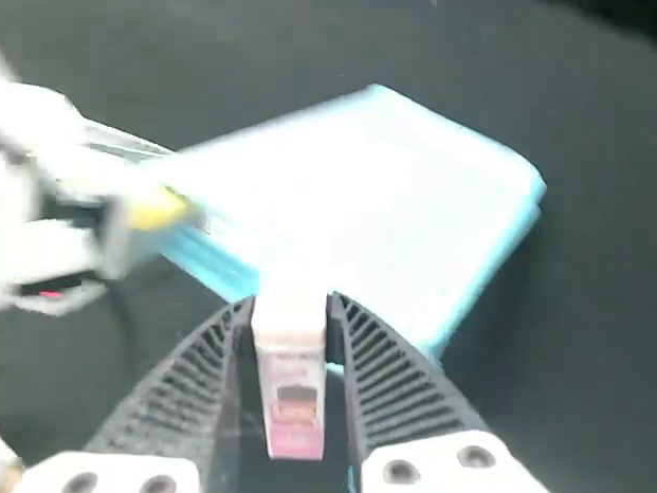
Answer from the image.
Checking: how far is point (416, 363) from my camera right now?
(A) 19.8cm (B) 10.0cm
(B) 10.0cm

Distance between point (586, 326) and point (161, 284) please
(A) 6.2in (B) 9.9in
(B) 9.9in

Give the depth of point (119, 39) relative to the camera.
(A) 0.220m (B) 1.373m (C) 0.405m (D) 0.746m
(C) 0.405m

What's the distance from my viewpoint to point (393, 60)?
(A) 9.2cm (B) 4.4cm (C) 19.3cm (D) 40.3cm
(D) 40.3cm

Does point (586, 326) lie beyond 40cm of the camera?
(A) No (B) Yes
(A) No

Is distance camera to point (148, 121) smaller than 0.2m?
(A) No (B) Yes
(A) No

